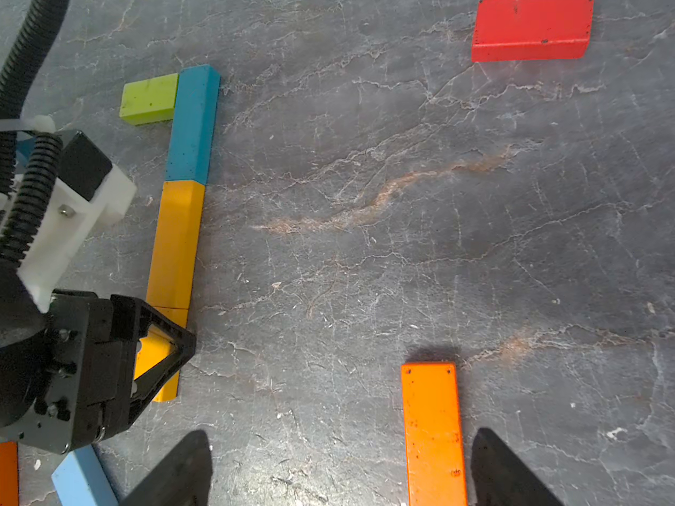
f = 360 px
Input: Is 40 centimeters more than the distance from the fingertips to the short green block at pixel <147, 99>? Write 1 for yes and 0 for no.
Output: 1
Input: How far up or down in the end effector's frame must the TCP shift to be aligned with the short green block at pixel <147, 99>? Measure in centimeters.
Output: Up by 6.2 centimeters
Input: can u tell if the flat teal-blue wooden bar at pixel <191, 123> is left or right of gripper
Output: Left
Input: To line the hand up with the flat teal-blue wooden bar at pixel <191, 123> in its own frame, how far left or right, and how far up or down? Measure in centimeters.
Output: Left by 12.0 centimeters; up by 4.8 centimeters
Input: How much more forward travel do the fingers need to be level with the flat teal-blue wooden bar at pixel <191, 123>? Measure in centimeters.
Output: Around 23.1 centimeters
